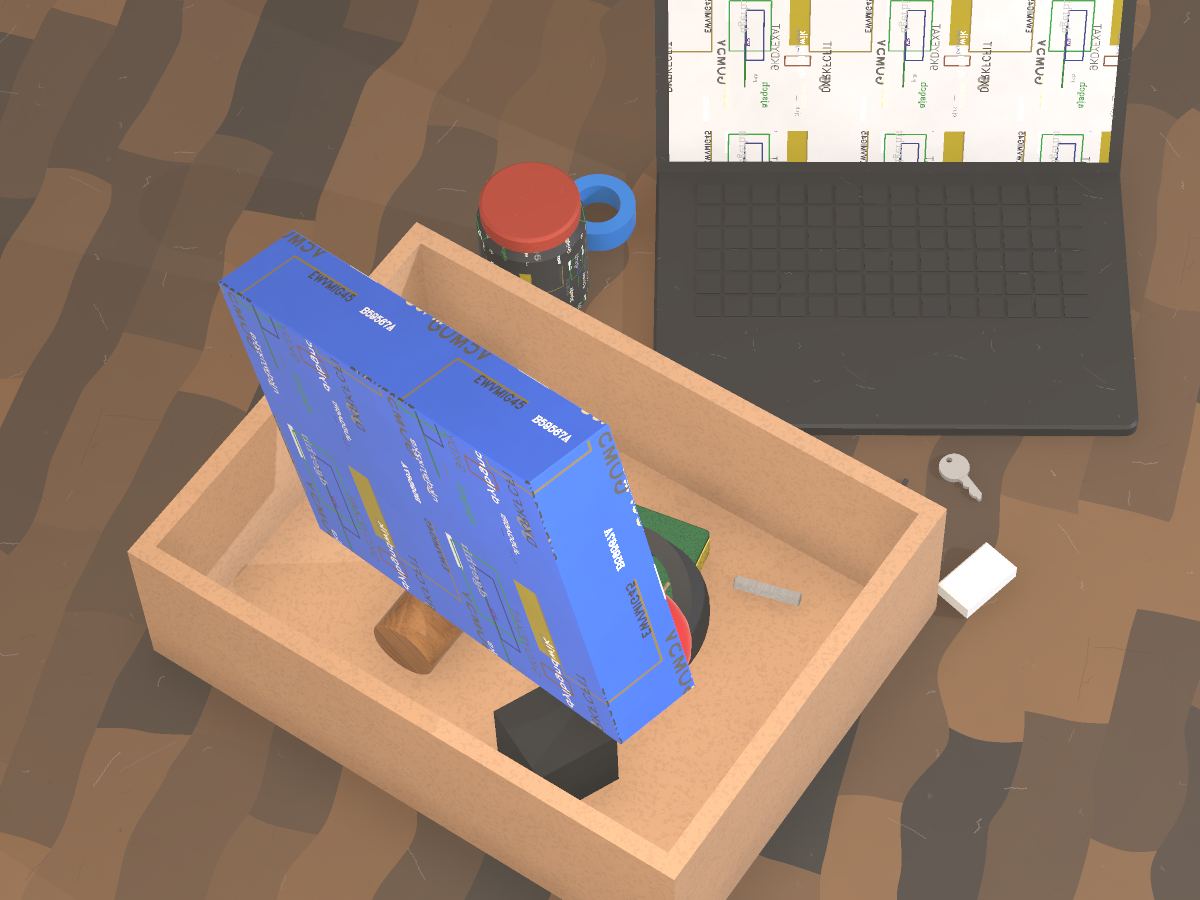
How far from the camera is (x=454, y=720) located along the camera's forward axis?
214.7cm

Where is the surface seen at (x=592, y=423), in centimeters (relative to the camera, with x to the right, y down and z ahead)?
(-0.4, -1.4, 182.7)

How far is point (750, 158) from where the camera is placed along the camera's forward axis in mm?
2360

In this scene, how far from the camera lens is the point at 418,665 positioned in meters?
2.151

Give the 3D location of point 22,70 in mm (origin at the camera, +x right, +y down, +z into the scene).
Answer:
(-414, -272, 2451)

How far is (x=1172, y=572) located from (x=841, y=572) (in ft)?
0.697

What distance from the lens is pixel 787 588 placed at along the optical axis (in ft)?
7.196

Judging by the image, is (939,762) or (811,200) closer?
(939,762)

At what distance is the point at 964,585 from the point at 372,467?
41.8cm

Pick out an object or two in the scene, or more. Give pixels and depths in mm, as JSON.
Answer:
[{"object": "key", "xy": [958, 473], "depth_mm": 2237}]

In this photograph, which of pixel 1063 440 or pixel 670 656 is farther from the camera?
pixel 1063 440

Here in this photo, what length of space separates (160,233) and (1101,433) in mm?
659

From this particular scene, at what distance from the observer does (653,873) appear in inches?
77.32

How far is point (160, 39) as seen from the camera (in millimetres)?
2463

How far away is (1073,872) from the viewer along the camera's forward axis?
81.94 inches

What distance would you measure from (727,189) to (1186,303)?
322mm

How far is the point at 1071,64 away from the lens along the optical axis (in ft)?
7.557

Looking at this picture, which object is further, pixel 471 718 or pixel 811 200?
pixel 811 200
